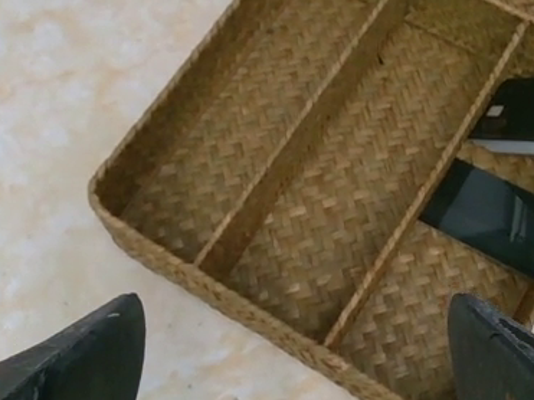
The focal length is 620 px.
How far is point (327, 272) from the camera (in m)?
0.398
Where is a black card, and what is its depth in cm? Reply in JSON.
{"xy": [484, 212], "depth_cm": 40.4}
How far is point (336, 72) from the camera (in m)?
0.383
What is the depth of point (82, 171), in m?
0.431
